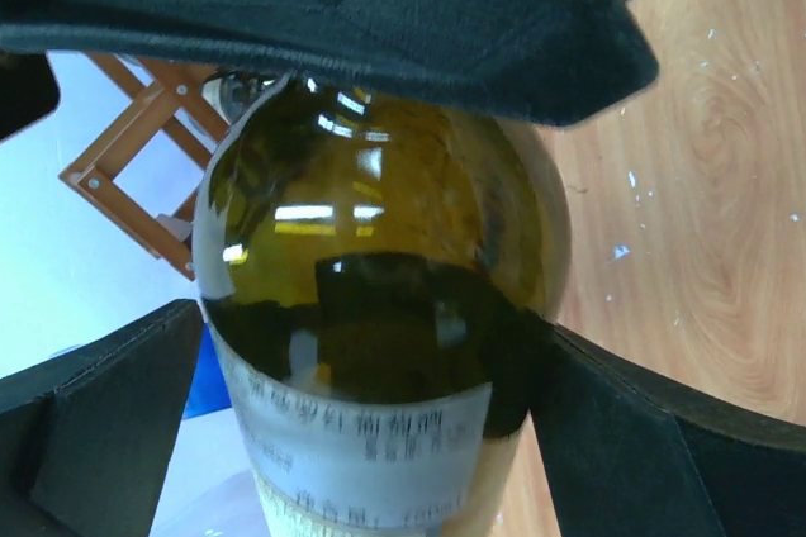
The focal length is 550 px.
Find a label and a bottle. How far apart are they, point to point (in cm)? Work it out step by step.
Label: pixel (371, 464), depth ~ 9.8 cm
Bottle: pixel (383, 226), depth ~ 8.2 cm
Gap across the image ~ 4.2 cm
Depth gap = 9.8 - 8.2 = 1.6 cm
Total distance = sqrt(gap across the image**2 + depth gap**2) = sqrt(4.2**2 + 1.6**2) = 4.5 cm
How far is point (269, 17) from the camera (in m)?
0.060
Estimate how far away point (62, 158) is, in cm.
62.3
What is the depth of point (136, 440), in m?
0.109
